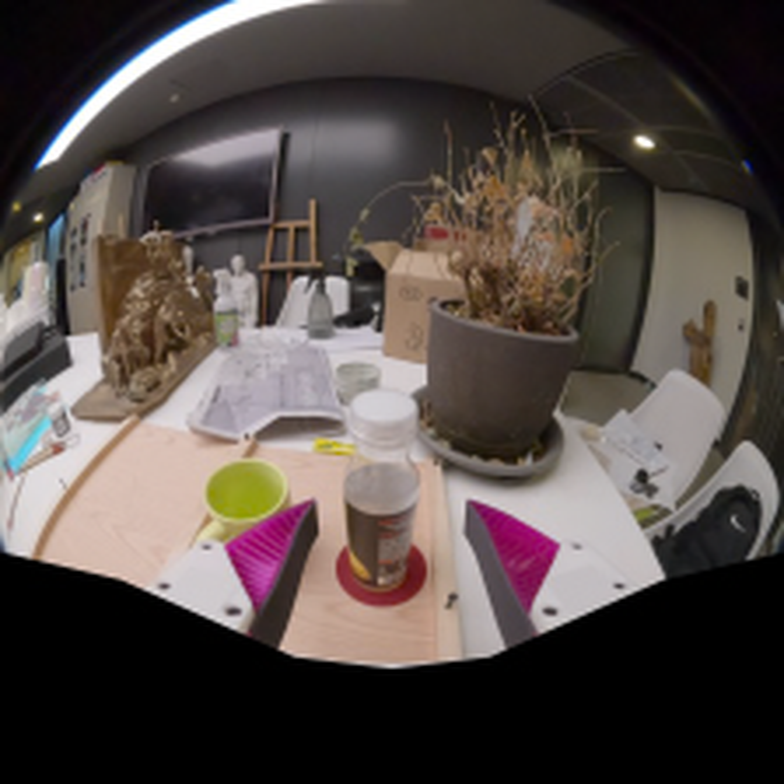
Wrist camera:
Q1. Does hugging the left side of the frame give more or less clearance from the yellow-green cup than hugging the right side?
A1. less

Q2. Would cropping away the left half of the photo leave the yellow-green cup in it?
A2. no

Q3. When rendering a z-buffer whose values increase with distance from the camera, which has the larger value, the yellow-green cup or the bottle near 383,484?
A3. the yellow-green cup

